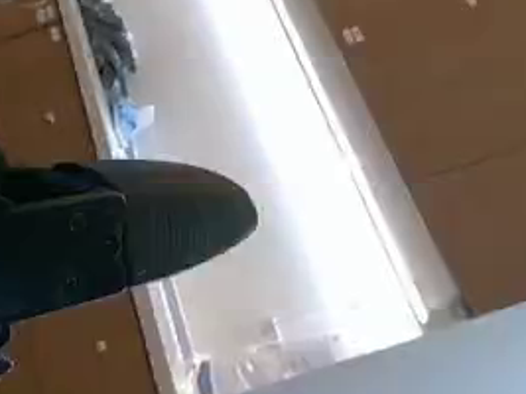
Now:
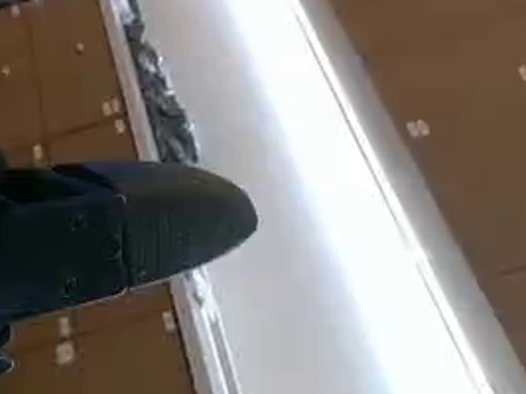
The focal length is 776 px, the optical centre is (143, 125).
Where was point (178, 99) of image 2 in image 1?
[114, 7]
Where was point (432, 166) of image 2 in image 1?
[366, 73]
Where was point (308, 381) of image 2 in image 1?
[243, 283]
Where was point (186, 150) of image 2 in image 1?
[122, 59]
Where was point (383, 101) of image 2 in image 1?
[320, 8]
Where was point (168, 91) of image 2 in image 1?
out of view
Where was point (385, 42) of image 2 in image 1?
out of view
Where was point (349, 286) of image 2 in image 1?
[284, 192]
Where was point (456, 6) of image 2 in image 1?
out of view
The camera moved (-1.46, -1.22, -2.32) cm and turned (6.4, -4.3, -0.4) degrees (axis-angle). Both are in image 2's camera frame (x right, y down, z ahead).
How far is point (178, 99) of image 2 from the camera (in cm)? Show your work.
In image 1: (114, 7)
Lens distortion: small
With the camera's turn undone = (114, 7) rotated by (-6.4, 4.3, 0.4) degrees = (173, 95)
Disparity in x = 173 - 178 = -5 px, too small to triangulate
Depth by eye ≈ 284.1 cm
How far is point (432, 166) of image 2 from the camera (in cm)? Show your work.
In image 1: (366, 73)
Lens distortion: small
With the camera's turn undone = (366, 73) rotated by (-6.4, 4.3, 0.4) degrees = (430, 161)
Disparity in y = 161 - 166 = -5 px, too small to triangulate
Depth by eye ≈ 209.3 cm
